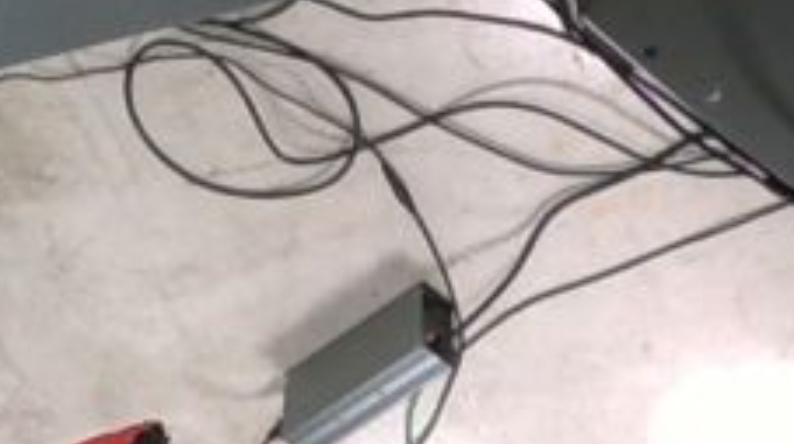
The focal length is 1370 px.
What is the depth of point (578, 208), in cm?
152.3
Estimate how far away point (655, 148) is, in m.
1.48
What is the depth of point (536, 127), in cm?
144.7
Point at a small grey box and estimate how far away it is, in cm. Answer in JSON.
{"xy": [400, 347], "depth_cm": 152.0}
